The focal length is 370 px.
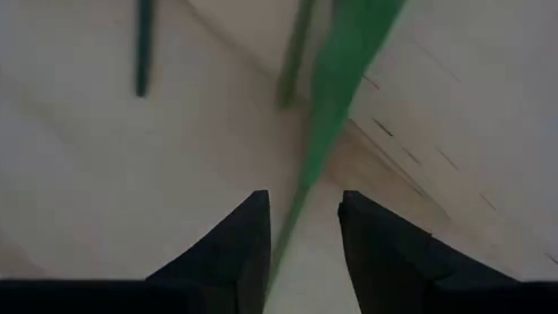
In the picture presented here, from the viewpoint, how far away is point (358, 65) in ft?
0.44

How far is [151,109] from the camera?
0.453 ft

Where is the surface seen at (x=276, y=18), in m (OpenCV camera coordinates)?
(-0.001, -0.051, 0.132)

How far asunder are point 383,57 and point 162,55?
82mm

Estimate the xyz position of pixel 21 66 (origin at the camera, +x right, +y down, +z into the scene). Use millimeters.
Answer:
(-97, -34, 135)

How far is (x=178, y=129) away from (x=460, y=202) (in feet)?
0.37

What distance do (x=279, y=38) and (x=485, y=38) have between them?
2.99 inches

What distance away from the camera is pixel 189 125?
139mm

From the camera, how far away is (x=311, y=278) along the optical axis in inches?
5.92

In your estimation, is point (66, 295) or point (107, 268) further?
point (107, 268)

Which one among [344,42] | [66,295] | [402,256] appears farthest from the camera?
[344,42]

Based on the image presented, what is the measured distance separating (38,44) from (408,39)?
0.453 ft

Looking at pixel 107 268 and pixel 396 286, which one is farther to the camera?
pixel 107 268

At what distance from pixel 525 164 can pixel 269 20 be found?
0.11m

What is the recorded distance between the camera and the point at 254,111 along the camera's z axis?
138mm

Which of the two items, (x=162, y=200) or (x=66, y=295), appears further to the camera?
(x=162, y=200)

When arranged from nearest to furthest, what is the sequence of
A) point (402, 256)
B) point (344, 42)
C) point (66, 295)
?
point (66, 295) → point (402, 256) → point (344, 42)

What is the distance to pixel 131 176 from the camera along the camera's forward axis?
0.14 metres

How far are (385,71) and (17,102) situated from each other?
141 millimetres

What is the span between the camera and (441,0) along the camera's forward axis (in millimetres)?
131

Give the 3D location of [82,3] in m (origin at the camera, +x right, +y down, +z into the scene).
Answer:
(-0.072, -0.056, 0.131)

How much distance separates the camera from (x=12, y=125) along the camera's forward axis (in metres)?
0.14

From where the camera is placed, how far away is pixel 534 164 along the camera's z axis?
0.466 ft
